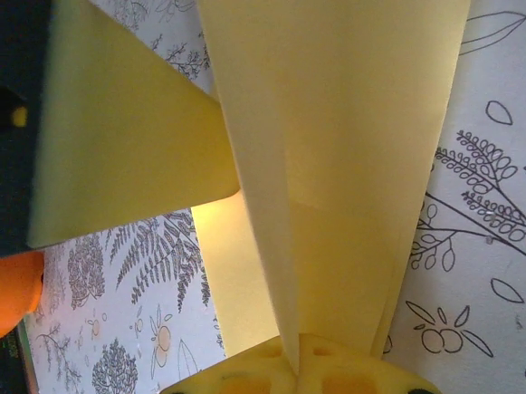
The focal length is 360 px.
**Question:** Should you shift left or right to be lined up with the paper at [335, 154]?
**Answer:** right

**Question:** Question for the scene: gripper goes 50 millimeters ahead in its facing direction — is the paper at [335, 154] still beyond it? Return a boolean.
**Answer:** False

